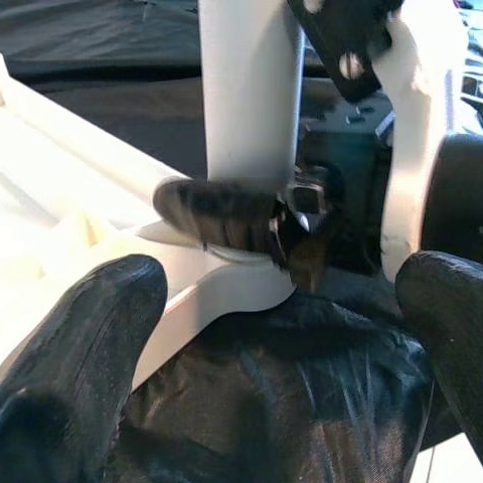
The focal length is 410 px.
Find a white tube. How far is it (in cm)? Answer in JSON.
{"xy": [252, 37], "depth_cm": 12.8}
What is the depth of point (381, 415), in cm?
16.1
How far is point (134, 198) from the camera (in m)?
0.24
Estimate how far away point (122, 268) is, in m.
0.08
